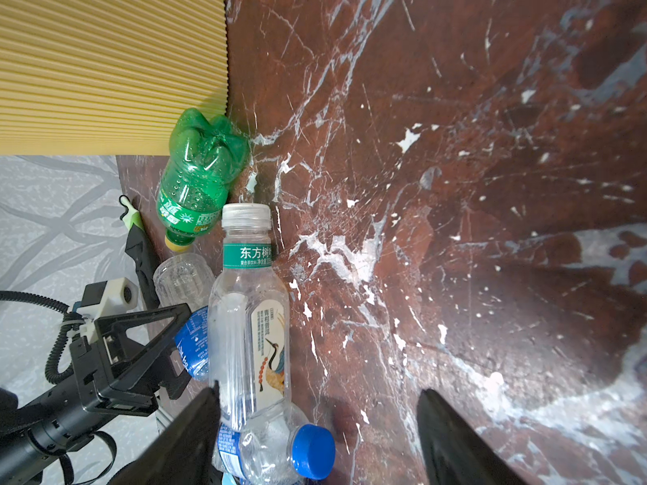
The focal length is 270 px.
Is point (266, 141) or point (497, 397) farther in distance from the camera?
point (266, 141)

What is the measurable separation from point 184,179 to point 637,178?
26.8 cm

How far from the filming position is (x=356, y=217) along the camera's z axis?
0.592ft

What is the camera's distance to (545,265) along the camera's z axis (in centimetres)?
11.7

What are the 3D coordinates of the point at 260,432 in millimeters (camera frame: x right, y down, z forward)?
(-51, 142, 215)

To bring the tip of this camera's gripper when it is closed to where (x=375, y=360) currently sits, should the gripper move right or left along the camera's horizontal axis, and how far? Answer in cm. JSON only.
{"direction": "right", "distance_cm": 3.8}

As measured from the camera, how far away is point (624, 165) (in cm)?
9.9

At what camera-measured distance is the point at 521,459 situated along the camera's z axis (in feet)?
0.43

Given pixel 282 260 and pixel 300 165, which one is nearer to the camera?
pixel 300 165

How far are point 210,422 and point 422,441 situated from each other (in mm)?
66

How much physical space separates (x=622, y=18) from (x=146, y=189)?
58.9 centimetres

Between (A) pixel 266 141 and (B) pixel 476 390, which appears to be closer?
(B) pixel 476 390

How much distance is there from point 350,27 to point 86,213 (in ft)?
2.50

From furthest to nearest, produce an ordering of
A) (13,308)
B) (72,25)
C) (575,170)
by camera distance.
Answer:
(13,308) → (72,25) → (575,170)

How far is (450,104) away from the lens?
13.5 centimetres

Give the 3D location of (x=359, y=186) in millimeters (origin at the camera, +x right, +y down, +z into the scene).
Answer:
(22, -33, 176)

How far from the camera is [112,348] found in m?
0.24

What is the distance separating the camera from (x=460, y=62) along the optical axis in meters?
0.13

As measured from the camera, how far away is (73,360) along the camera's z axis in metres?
0.23

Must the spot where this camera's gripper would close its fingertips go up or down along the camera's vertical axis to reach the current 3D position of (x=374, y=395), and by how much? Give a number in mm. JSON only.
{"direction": "down", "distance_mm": 46}

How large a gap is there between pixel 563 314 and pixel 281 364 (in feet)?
0.60

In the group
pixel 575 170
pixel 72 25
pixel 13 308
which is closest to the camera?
pixel 575 170

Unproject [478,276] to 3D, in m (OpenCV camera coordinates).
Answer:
(0.075, 0.015, 0.135)

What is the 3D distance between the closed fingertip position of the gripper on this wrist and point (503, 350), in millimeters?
97

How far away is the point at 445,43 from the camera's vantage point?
0.436 feet

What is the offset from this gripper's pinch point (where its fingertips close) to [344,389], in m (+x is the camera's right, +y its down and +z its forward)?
(0.019, 0.053, 0.113)

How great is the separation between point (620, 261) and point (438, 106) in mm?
93
